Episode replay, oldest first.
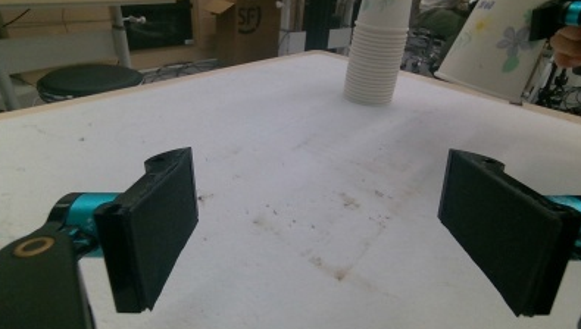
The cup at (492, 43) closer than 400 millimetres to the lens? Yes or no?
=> Yes
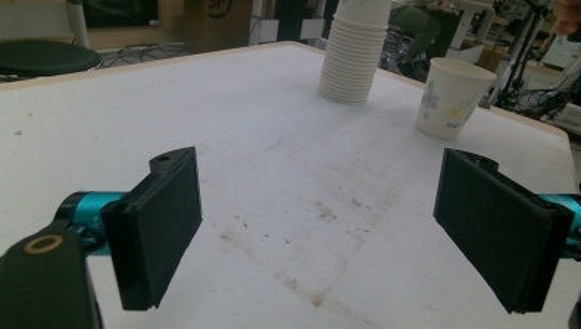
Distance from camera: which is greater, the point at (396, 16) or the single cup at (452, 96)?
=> The point at (396, 16)
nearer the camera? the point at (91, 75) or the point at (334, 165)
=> The point at (334, 165)
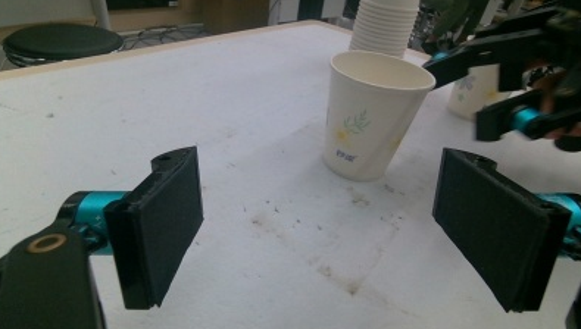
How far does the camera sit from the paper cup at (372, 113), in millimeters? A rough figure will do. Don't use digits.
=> Two hundred seven millimetres
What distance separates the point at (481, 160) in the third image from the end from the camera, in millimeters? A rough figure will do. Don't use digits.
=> Eighty-nine millimetres
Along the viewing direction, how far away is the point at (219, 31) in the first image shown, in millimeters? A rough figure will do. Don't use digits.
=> Two thousand six hundred sixty-six millimetres
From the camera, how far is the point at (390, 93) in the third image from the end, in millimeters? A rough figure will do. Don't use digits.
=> Four hundred forty-nine millimetres
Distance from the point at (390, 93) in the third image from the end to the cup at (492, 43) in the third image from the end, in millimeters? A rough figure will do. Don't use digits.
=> Two hundred seven millimetres
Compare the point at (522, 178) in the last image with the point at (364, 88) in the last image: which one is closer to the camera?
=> The point at (364, 88) in the last image
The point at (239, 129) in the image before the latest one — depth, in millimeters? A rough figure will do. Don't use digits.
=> Three hundred twenty-seven millimetres
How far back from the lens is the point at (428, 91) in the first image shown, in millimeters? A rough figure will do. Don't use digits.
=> Five hundred thirty-three millimetres
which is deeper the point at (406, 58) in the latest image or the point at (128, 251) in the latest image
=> The point at (406, 58) in the latest image
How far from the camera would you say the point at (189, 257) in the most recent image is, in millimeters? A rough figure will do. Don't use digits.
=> One hundred seventy-four millimetres
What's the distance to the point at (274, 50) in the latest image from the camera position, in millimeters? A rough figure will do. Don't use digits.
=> Four hundred seventy-eight millimetres
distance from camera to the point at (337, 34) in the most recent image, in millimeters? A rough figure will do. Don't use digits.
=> Six hundred eleven millimetres
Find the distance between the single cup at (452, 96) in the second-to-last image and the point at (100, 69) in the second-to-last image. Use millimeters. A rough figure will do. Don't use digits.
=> Four hundred twenty-six millimetres
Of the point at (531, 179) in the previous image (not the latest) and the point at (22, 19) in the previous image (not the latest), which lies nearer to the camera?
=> The point at (531, 179) in the previous image (not the latest)
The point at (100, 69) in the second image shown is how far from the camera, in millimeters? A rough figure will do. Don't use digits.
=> Four hundred two millimetres
